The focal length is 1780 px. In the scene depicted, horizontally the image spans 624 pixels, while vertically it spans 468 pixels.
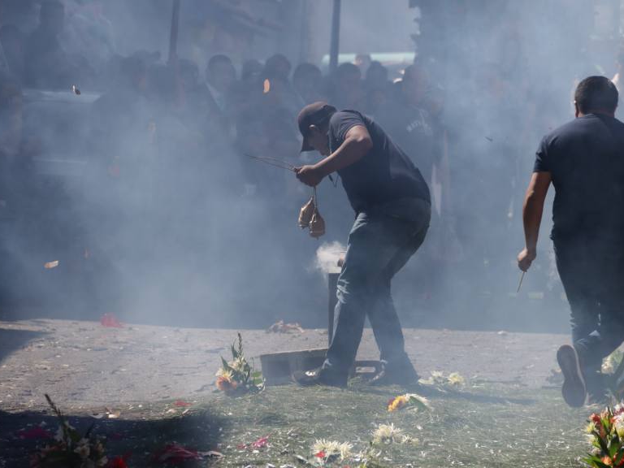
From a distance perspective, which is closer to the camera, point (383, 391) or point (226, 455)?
point (226, 455)

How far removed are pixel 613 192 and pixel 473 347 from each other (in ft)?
20.1

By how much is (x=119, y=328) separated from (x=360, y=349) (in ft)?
9.23

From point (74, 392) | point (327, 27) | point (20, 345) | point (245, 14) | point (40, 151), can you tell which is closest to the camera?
point (74, 392)

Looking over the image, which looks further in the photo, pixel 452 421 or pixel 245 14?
pixel 245 14

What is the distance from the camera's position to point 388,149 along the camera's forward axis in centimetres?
1160

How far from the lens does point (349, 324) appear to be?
1141 centimetres

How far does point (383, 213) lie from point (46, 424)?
2.91 metres

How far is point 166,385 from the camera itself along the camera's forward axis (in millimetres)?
12853

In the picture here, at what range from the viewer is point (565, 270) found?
34.4ft

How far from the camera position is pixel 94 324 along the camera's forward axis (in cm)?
1741

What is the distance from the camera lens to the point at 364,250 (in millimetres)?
11404

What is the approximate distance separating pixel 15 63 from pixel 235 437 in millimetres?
18474

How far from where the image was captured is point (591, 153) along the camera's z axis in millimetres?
10127

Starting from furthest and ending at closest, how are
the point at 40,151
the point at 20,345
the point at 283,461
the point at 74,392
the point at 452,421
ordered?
the point at 40,151
the point at 20,345
the point at 74,392
the point at 452,421
the point at 283,461

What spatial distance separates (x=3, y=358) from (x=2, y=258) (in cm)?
555

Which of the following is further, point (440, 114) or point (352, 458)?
point (440, 114)

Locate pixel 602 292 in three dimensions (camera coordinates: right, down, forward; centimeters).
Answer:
(168, 34, 1031)

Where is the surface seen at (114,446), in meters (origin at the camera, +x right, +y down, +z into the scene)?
(-0.92, 0.99, 8.34)

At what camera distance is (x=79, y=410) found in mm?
10215

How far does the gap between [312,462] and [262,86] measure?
1491cm

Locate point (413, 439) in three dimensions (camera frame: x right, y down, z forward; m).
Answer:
(0.50, 1.01, 8.79)

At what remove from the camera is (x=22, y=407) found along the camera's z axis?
34.4 feet
